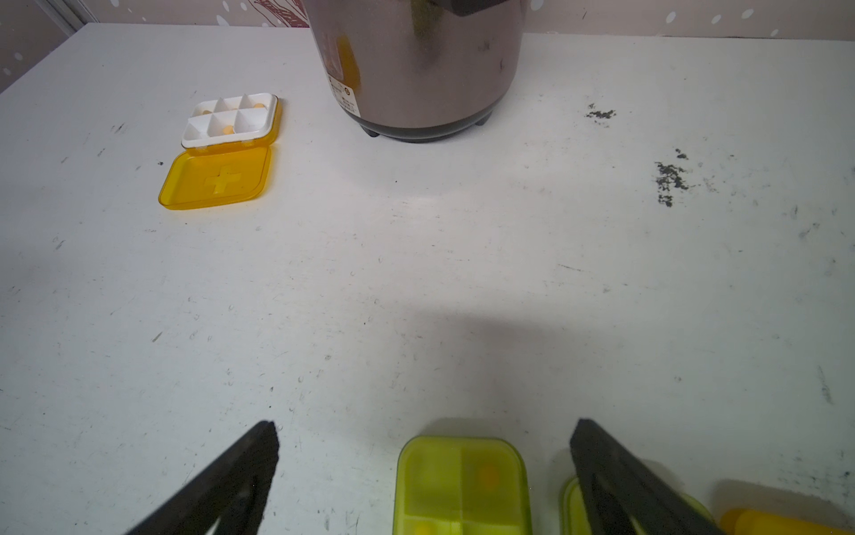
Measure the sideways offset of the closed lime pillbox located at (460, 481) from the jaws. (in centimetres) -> 1.8 centimetres to the right.
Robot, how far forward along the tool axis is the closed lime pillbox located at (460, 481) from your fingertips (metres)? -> 0.033 metres.
